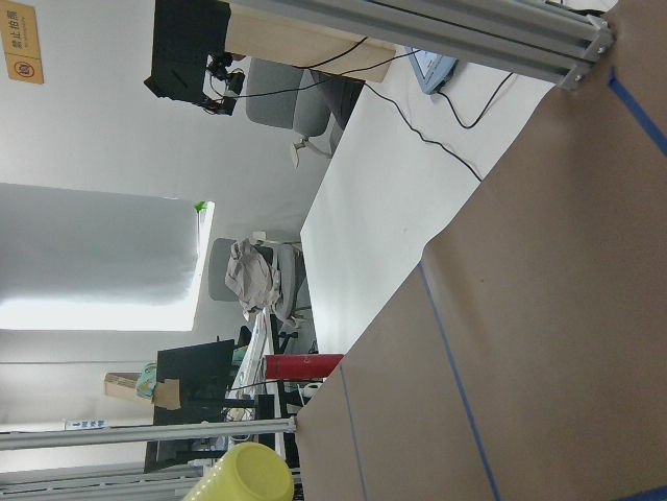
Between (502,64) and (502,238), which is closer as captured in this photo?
(502,64)

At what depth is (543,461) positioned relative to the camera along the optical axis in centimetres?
53.5

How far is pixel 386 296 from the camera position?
1138mm

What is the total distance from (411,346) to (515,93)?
442 millimetres

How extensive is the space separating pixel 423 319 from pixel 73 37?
7.778 feet

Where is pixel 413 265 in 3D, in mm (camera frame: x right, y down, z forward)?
(168, 36, 1030)

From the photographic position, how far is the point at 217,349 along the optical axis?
2096 mm

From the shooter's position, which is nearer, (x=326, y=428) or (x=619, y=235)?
(x=619, y=235)

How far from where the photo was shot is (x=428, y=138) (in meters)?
0.998

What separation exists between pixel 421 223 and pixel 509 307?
42.6 centimetres

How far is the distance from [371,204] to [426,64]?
38.4 centimetres

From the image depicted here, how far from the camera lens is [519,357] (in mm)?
578

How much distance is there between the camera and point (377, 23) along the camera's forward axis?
0.414 metres

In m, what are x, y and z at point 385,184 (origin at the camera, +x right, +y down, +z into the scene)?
(0.123, -0.158, 1.177)

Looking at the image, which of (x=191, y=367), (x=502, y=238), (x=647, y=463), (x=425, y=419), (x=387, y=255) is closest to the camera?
(x=647, y=463)

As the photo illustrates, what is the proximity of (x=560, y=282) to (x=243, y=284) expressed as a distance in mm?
2952

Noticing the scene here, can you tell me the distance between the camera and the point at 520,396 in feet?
1.879

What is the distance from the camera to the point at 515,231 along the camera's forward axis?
59.7 centimetres

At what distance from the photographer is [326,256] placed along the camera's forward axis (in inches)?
60.02

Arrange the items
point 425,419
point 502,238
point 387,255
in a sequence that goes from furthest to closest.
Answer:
point 387,255
point 425,419
point 502,238

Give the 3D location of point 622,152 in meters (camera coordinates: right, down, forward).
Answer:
(0.279, -0.093, 0.465)

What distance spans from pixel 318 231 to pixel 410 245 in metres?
0.611

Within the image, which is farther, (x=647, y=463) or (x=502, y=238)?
(x=502, y=238)
